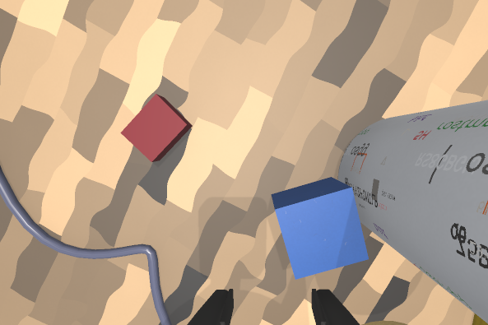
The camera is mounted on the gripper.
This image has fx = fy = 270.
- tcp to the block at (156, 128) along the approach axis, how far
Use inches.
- About 0.9 in, forward only.
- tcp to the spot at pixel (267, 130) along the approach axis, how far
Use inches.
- About 1.4 in, forward only.
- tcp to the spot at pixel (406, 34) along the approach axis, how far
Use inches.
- About 1.5 in, forward only.
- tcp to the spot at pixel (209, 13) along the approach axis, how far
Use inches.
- About 1.3 in, forward only.
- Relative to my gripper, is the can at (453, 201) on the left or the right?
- Right for the can at (453, 201).
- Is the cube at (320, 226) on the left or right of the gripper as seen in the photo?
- Right, as far as I can tell.
